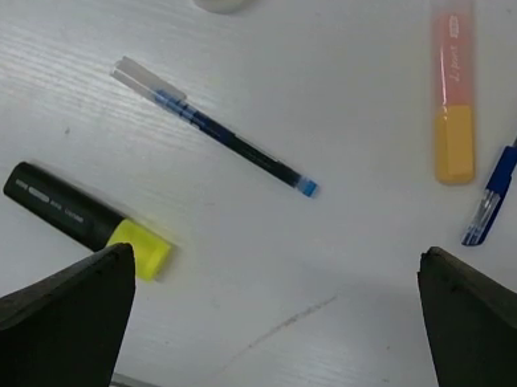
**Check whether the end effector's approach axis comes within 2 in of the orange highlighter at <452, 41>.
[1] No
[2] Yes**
[1] No

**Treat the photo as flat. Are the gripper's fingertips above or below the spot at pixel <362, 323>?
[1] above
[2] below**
[1] above

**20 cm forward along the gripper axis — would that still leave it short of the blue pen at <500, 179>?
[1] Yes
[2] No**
[2] No

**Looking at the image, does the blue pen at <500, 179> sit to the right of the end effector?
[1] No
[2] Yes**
[2] Yes

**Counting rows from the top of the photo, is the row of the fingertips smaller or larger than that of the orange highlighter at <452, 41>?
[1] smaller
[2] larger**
[2] larger

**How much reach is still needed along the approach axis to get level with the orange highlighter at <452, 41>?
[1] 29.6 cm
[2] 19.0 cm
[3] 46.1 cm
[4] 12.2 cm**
[2] 19.0 cm

